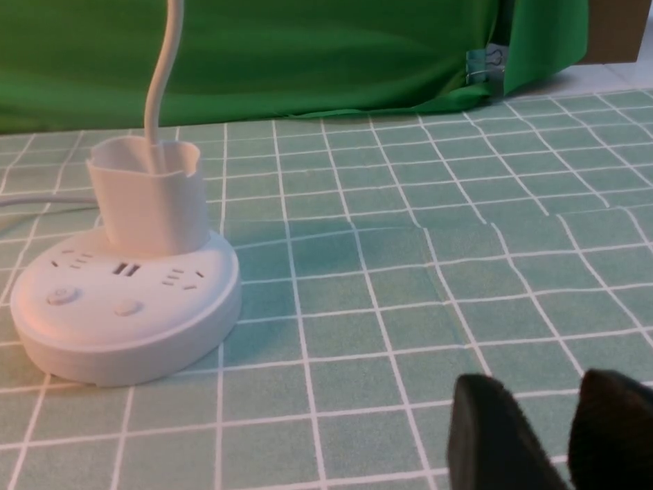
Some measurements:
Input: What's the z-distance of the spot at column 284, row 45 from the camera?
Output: 61.3cm from the camera.
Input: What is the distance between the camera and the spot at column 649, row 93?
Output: It's about 66.1cm away.
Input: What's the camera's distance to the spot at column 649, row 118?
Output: It's roughly 60.8cm from the lens.
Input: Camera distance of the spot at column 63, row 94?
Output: Roughly 62.1cm from the viewpoint.
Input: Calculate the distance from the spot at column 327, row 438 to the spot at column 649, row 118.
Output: Best guess: 47.7cm.
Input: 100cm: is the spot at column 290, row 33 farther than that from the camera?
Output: no
